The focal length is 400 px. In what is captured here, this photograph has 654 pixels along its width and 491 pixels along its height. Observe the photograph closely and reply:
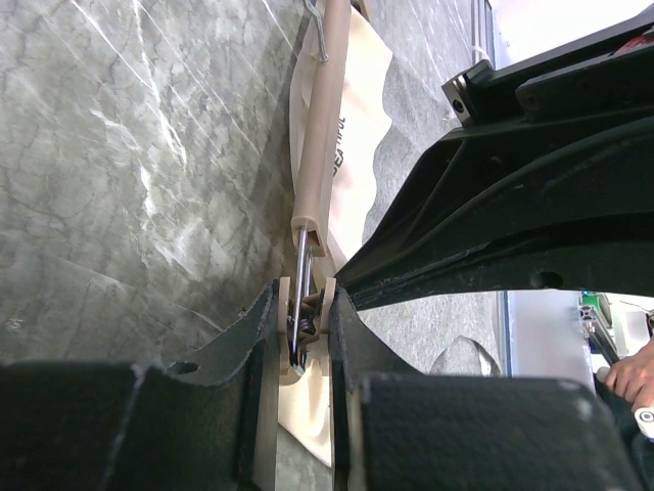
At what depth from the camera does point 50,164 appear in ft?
0.41

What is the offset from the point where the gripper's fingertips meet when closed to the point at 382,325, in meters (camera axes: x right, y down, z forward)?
(0.040, 0.029, 0.091)

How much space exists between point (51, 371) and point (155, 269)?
0.12 meters

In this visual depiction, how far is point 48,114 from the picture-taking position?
127mm

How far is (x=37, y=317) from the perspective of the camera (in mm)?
115

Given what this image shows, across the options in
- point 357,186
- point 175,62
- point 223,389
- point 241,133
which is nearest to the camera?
point 223,389

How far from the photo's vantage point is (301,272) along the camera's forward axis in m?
0.14

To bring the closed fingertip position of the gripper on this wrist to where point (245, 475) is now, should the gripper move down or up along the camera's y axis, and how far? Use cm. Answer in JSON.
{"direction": "down", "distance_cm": 2.4}

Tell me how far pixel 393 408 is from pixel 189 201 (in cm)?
14.6

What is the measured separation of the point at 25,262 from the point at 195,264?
5.6 cm

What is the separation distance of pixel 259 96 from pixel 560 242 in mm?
155

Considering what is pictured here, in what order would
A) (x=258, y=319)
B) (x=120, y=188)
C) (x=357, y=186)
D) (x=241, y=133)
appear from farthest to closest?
1. (x=357, y=186)
2. (x=241, y=133)
3. (x=120, y=188)
4. (x=258, y=319)

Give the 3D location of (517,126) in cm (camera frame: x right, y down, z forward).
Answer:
(5.9, -3.7, 12.2)

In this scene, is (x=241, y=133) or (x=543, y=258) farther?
(x=241, y=133)

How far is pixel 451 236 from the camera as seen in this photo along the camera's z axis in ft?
0.41

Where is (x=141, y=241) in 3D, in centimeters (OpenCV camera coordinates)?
(-6.6, -0.2, 14.3)

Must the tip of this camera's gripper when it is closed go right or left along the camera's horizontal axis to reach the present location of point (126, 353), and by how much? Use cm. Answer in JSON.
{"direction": "left", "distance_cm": 6.0}

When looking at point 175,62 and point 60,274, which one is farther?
point 175,62

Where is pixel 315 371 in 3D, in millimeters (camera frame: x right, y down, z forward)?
(-5, 59, 190)

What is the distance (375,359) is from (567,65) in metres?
0.10

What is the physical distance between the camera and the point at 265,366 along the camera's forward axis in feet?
0.28

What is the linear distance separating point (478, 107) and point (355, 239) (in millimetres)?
105

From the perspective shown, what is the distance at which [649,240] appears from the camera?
94 millimetres

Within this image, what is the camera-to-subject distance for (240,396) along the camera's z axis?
0.06 metres

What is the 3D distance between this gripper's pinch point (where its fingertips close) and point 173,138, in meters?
0.08

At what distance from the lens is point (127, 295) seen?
0.14 metres

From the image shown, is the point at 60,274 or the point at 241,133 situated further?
the point at 241,133
